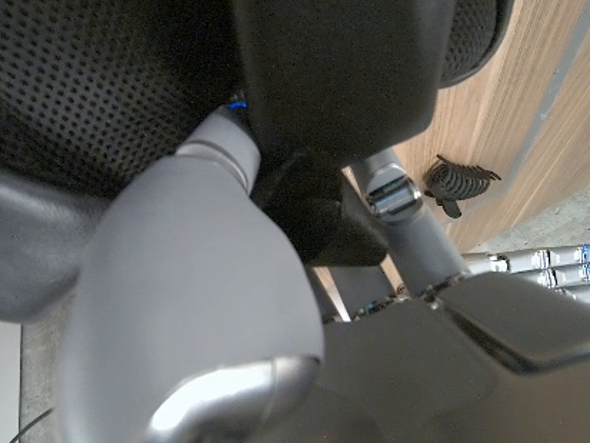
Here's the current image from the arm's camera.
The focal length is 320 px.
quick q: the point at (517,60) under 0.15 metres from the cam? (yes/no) No
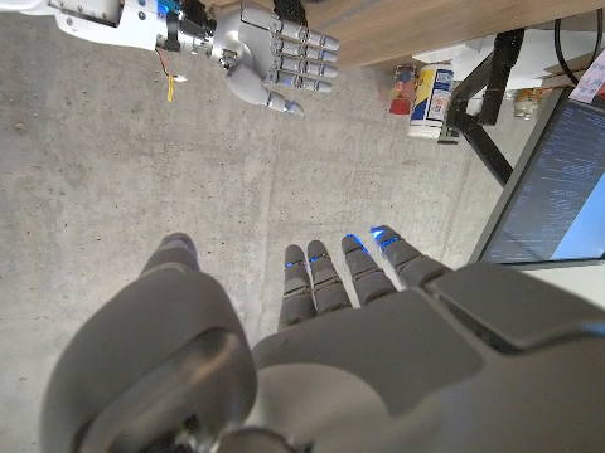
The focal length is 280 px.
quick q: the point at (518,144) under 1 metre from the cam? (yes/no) No
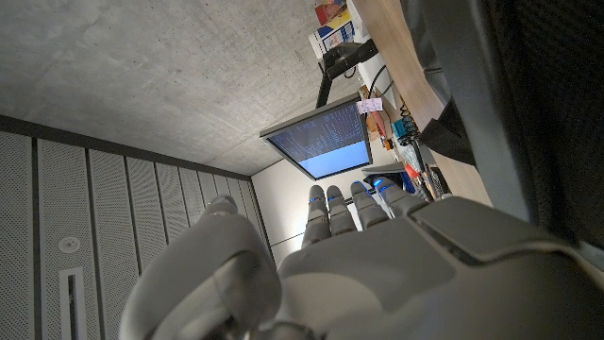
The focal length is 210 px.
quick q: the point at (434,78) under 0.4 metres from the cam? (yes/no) Yes
